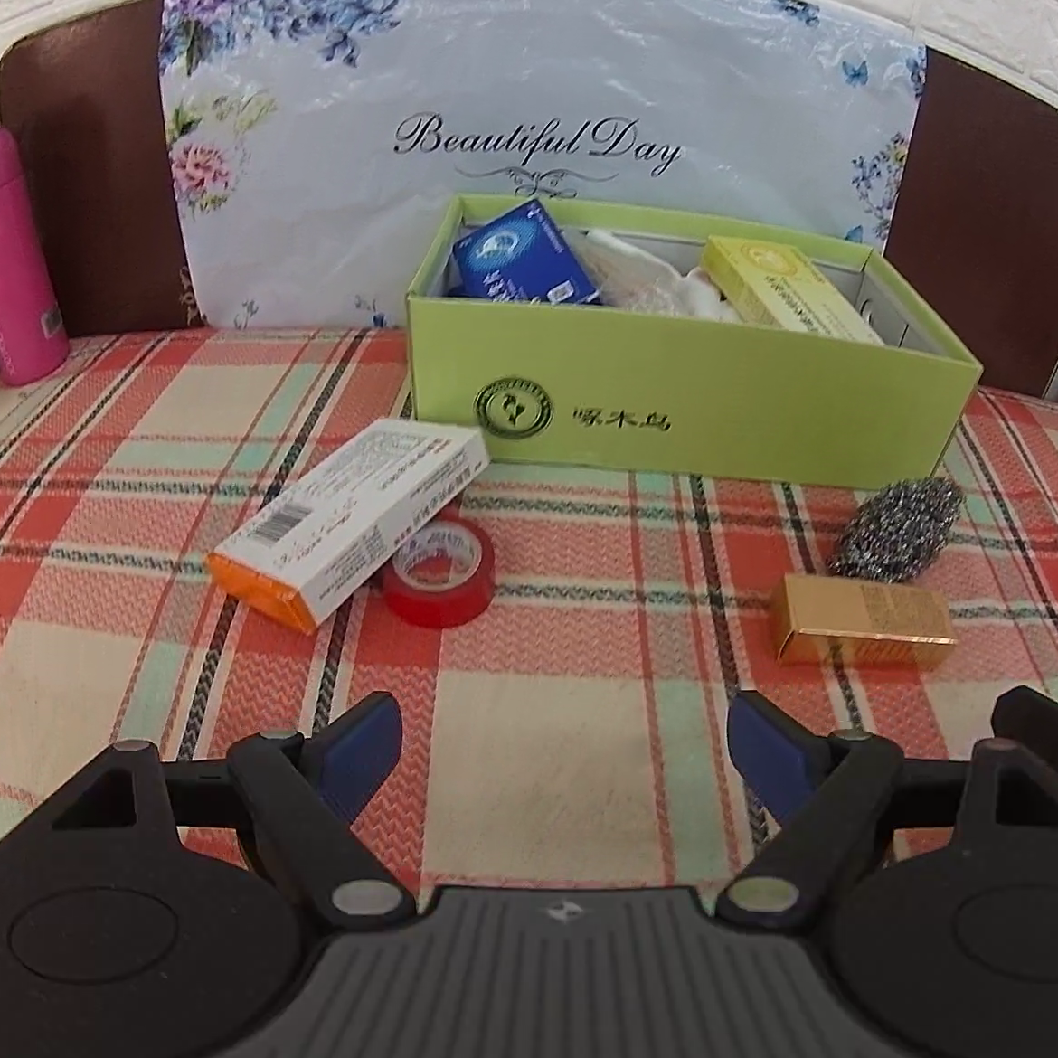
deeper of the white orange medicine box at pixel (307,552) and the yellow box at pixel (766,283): The yellow box
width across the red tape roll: 1.9 inches
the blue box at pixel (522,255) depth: 12.3 inches
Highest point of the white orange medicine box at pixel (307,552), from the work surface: 1.5 inches
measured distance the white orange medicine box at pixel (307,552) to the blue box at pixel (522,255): 7.1 inches
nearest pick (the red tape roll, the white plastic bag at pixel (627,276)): The red tape roll
